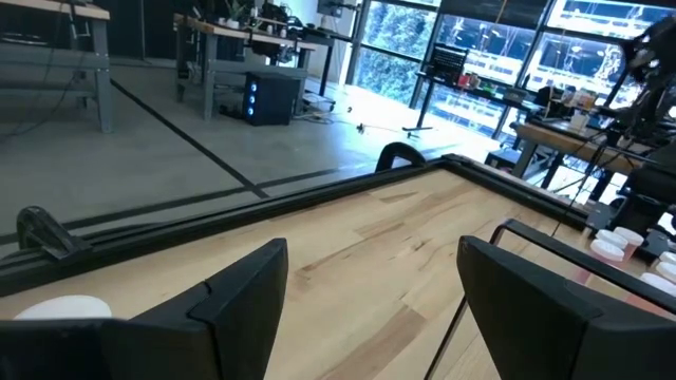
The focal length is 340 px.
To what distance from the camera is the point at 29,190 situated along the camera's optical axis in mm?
1637

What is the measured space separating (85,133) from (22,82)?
41.7 cm

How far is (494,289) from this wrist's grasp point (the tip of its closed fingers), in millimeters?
38

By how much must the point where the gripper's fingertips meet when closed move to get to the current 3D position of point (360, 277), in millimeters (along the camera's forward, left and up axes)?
(274, -12, -75)

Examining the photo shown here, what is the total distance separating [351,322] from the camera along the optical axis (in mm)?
322

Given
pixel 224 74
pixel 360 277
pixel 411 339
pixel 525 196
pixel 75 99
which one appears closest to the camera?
pixel 411 339

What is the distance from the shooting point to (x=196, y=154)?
2.396 meters

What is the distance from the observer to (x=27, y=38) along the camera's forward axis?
75.15 inches

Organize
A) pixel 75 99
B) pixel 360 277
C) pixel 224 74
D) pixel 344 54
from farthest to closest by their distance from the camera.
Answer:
pixel 344 54, pixel 224 74, pixel 75 99, pixel 360 277

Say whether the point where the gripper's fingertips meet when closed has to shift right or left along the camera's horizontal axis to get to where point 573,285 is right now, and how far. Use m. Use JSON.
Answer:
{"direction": "right", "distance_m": 0.039}

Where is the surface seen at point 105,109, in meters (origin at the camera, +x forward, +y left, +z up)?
(2.258, 1.574, 0.560)

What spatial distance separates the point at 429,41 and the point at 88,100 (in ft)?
11.135

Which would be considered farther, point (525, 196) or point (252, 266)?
point (525, 196)

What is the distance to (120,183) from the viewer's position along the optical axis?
1867 mm

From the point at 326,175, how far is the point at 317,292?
87.21 inches

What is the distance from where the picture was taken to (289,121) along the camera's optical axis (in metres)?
3.485

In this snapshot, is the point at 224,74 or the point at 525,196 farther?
the point at 224,74

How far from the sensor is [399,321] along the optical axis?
33.7cm

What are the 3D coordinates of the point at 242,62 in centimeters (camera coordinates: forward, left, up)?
(307.8, 89.2, 117.9)

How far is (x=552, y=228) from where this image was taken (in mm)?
638

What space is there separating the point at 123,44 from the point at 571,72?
15.066 feet

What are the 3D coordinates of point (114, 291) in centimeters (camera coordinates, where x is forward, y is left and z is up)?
(29.3, 19.6, -8.5)

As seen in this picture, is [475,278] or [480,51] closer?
[475,278]

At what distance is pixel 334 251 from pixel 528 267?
0.345 meters

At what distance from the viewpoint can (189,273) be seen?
33.1 centimetres

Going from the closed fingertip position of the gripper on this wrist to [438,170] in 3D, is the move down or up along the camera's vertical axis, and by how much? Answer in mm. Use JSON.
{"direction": "up", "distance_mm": 72}

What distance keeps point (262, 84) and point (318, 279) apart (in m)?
2.982
